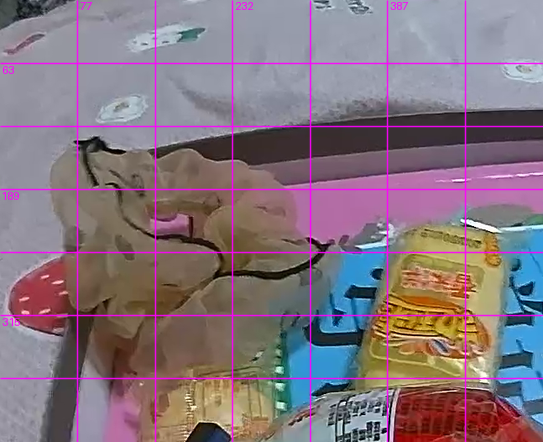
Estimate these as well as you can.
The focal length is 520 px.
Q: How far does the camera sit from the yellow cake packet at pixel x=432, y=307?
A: Estimated at 14.4 cm.
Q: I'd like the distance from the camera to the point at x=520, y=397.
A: It's about 14.4 cm away.
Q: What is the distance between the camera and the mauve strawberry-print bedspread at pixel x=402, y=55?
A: Depth: 34.6 cm.
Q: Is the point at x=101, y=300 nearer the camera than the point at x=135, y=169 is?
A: Yes
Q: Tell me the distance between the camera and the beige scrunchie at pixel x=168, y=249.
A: Estimated at 16.9 cm.
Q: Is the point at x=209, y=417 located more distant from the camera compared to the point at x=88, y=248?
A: No
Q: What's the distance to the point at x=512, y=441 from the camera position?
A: Maybe 6.9 cm.
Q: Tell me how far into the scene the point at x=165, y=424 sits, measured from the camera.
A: Roughly 13.2 cm.
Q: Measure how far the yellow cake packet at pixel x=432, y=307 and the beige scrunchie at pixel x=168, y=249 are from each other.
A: Around 8.6 cm.
